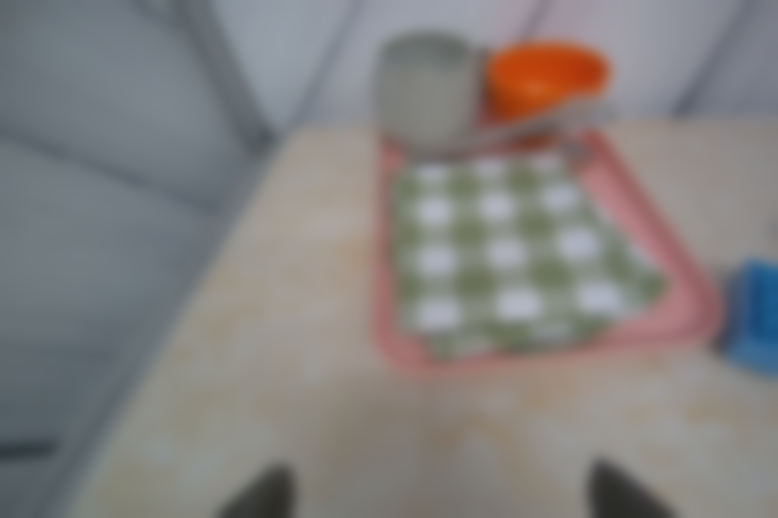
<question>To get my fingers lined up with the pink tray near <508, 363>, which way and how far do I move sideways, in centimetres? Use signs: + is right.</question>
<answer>4</answer>
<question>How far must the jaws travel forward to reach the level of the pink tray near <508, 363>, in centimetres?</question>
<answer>8</answer>
